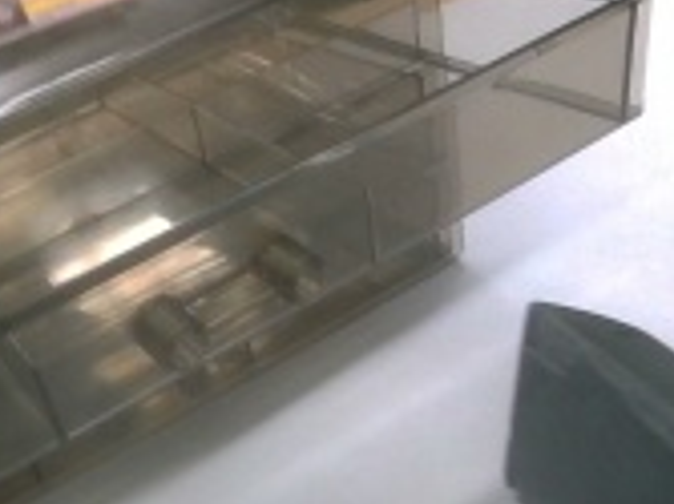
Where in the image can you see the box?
(62, 231)

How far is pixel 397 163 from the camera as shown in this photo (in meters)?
0.180

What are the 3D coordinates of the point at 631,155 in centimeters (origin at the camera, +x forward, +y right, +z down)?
(34.4, 10.2, -3.4)

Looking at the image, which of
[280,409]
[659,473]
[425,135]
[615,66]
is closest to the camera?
[659,473]

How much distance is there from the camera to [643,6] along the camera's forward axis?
202 millimetres

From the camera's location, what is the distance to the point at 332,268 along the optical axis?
17.2cm

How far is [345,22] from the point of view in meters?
0.243

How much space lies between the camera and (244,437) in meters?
0.242

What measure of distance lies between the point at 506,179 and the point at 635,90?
3.8cm

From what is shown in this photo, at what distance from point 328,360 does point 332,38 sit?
92 millimetres

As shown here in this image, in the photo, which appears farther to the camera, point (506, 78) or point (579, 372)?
point (506, 78)

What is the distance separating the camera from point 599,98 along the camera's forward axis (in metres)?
0.210

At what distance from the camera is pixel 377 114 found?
256mm

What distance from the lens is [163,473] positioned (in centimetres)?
23.4

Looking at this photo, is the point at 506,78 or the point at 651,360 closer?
the point at 651,360

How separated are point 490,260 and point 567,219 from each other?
0.032 meters

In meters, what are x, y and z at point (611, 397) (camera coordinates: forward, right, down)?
(0.084, 0.024, 0.013)

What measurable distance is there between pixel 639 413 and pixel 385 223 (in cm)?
10.5
